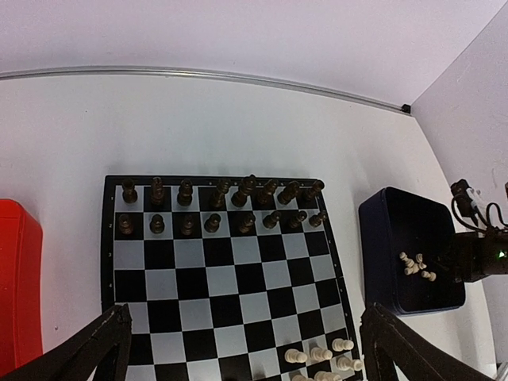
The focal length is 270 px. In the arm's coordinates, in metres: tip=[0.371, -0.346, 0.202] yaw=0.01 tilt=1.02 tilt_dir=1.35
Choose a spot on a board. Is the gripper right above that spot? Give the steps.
Board: pixel (221, 301)
Going straight down, the gripper lands at: (182, 326)
Offset right in the picture ~ 0.037 m
Offset up in the picture ~ 0.029 m
Picture right, in the arm's axes = (cos(yaw), sin(yaw)) = (cos(0.01), sin(0.01)) = (1.000, 0.010)
Picture up, in the arm's axes = (-sin(yaw), cos(yaw)) = (-0.010, 1.000)
Move = offset right * picture right + offset up * picture up = 0.037 * (1.000, 0.010) + 0.029 * (-0.010, 1.000) = (0.037, 0.029) m
New position = tip + move = (0.371, -0.346) + (0.037, 0.029) = (0.408, -0.317) m
Distance to move = sqrt(0.037**2 + 0.029**2) = 0.047 m
Lined up (within 0.02 m)? 0.047 >= 0.02, so no
